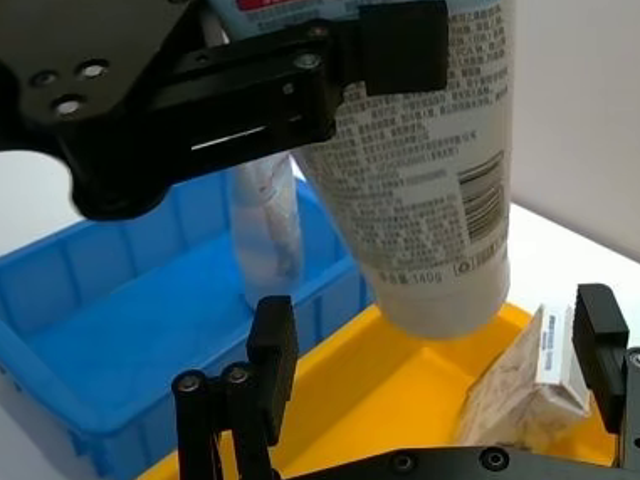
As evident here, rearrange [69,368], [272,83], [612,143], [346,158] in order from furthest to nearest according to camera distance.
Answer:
1. [612,143]
2. [69,368]
3. [346,158]
4. [272,83]

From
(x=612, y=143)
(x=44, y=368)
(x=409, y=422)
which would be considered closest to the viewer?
(x=44, y=368)

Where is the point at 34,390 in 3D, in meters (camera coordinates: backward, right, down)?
(-0.380, -0.151, 0.080)

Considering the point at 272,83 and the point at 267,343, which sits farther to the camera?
the point at 267,343

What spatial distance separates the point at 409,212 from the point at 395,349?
303mm

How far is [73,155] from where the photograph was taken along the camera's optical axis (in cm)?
11.6

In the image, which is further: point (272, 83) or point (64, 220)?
point (64, 220)

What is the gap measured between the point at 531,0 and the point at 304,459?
391 mm

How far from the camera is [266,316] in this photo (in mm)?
178

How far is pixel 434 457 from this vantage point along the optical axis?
0.375 ft

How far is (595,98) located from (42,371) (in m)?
0.440

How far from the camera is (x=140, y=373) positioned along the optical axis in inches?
18.60

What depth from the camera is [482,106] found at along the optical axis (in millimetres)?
141

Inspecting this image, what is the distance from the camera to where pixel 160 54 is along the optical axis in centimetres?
12.2

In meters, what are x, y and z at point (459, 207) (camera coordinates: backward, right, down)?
(-0.162, 0.035, -0.008)

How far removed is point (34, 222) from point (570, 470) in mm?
590

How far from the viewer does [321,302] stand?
453 mm

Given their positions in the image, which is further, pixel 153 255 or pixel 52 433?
pixel 153 255

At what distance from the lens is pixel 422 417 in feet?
1.420

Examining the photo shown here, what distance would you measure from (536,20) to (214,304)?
0.346 metres

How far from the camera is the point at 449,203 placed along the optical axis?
6.31 inches

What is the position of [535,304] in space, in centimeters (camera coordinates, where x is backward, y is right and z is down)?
(-51.5, 17.2, 5.2)

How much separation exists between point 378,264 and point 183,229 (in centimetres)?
39.1
